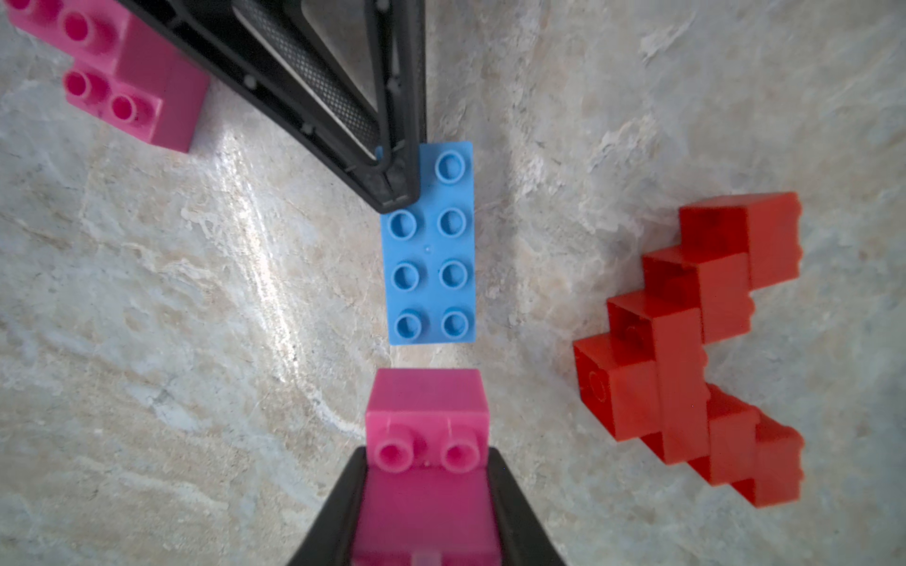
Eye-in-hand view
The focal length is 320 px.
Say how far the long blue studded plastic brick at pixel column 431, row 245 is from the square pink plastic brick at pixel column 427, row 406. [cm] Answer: 4.9
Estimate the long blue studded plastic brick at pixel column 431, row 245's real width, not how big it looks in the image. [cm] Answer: 3.1
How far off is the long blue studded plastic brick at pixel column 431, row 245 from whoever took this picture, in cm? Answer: 10.7
